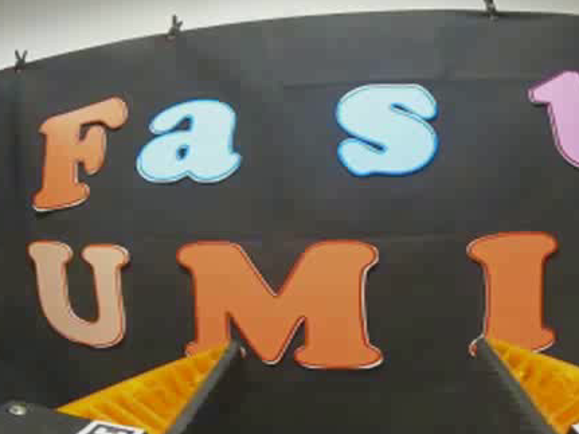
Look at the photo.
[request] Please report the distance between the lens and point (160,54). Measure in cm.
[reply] approx. 83.8 cm
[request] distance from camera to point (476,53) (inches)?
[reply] approx. 27.7 in
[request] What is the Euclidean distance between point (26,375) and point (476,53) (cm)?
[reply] approx. 120.2 cm
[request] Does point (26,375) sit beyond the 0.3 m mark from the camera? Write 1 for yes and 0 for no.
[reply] 1
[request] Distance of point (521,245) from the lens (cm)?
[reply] approx. 60.6 cm
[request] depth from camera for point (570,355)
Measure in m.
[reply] approx. 0.557 m
